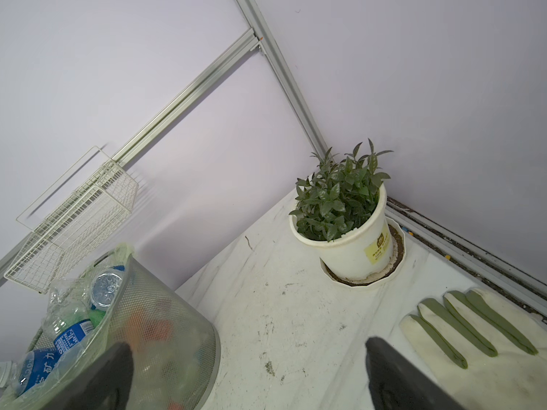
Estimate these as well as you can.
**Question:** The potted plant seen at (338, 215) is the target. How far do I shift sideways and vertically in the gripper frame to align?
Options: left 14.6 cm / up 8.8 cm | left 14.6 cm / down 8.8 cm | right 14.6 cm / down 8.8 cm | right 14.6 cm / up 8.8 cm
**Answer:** right 14.6 cm / down 8.8 cm

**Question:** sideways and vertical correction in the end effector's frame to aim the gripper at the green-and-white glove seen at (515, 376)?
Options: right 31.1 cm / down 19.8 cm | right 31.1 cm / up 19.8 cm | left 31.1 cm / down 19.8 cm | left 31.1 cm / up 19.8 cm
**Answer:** right 31.1 cm / down 19.8 cm

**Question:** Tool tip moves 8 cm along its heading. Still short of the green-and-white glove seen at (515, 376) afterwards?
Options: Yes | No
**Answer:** Yes

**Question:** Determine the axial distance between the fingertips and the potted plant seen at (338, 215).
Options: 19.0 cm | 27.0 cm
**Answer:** 27.0 cm

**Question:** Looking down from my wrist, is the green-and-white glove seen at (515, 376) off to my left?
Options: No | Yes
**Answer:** No

